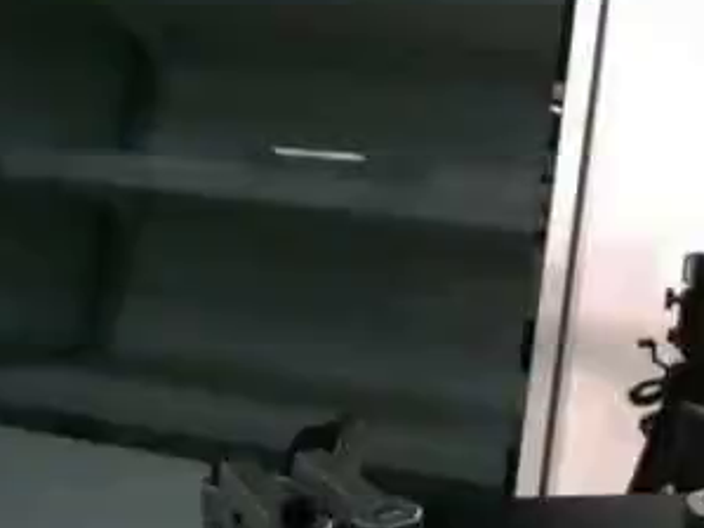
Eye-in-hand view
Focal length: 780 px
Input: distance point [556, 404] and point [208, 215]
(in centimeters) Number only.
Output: 80.0
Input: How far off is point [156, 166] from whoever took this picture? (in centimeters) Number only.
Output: 128.3
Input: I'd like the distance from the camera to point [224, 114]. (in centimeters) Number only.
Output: 169.4
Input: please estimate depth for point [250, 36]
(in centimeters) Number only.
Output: 160.6
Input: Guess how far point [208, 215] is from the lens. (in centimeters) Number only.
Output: 166.7
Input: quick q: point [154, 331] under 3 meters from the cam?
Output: Yes.
